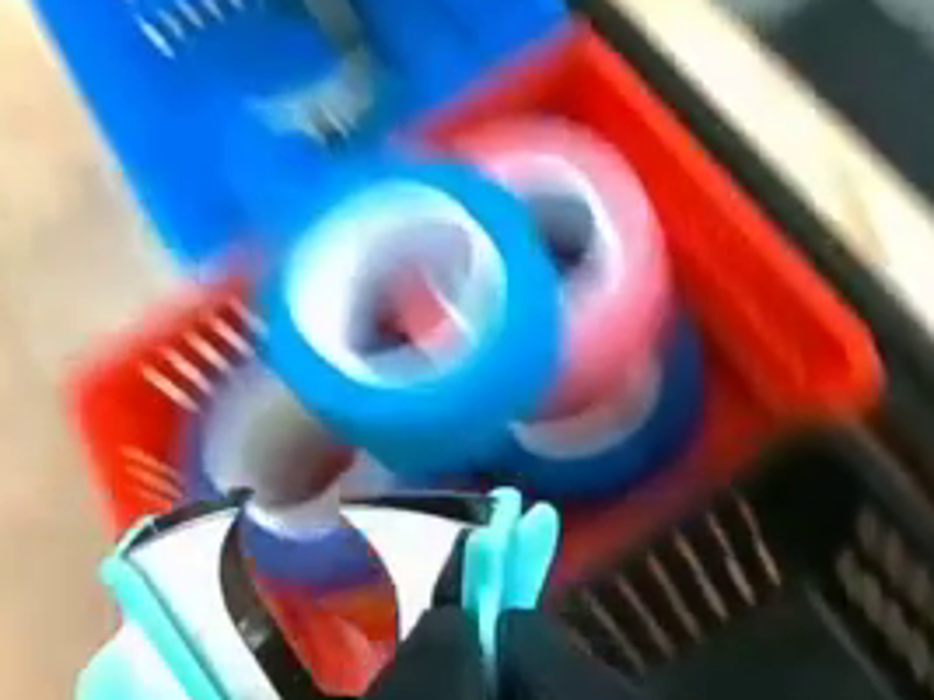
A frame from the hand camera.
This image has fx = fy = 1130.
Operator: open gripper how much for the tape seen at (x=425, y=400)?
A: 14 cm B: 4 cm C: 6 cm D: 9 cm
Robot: C
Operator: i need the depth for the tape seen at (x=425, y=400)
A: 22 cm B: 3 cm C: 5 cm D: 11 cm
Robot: A
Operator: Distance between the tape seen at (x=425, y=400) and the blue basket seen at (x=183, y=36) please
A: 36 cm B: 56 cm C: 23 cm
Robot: C
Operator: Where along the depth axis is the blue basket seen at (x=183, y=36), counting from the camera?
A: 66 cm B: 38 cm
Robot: B
